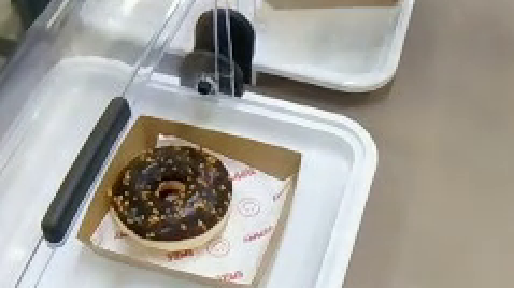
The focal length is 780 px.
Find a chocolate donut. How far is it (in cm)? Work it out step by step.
Pixel: (170, 196)
Edge pixels: (112, 197), (231, 197)
Apparent size = 231 - 112 = 119 px
Real size ≈ 9.2 cm
Distance = focal length * real size / apparent size = 780 * 9.2 / 119 = 60.3 cm
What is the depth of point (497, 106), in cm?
72.0
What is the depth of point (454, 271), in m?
0.613
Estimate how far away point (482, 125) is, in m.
0.704
